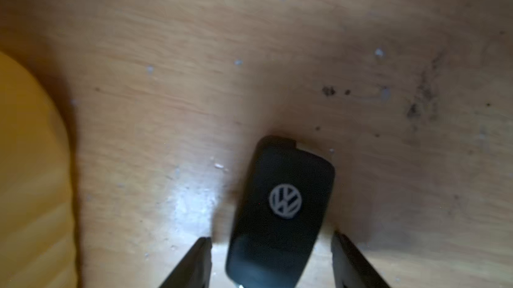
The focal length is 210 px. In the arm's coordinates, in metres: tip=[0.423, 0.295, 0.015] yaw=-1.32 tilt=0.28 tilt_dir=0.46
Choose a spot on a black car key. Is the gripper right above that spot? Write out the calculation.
Black car key: at (282, 212)
Going straight down, the gripper lands at: (267, 247)
Offset right in the picture ≈ 0.006 m
Offset up in the picture ≈ 0.024 m
Picture right, in the arm's axes = (cos(yaw), sin(yaw)) = (cos(-1.32), sin(-1.32)) = (0.248, -0.969)
Picture up, in the arm's axes = (-sin(yaw), cos(yaw)) = (0.969, 0.248)
Move = offset right × picture right + offset up × picture up = 0.006 × (0.248, -0.969) + 0.024 × (0.969, 0.248) = (0.025, 0.000) m
Goal = tip + move = (0.423, 0.295) + (0.025, 0.000) = (0.448, 0.295) m
Distance to move = √(0.025² + 0.000²) = 0.025 m
Lined up (within 0.02 m)? 0.025 ≥ 0.02, so no
